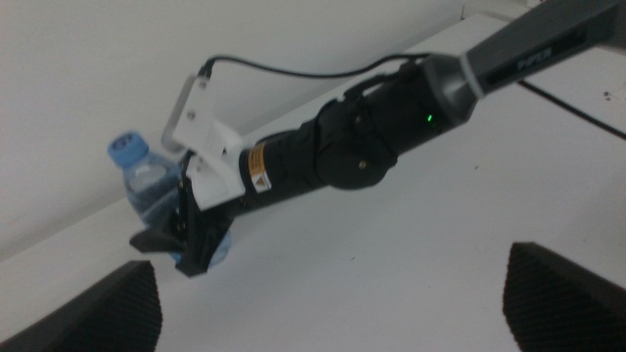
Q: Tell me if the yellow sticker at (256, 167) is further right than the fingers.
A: no
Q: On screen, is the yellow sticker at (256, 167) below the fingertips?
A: no
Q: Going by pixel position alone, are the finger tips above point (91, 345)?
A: yes
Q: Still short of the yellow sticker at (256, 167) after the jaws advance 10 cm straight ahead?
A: yes
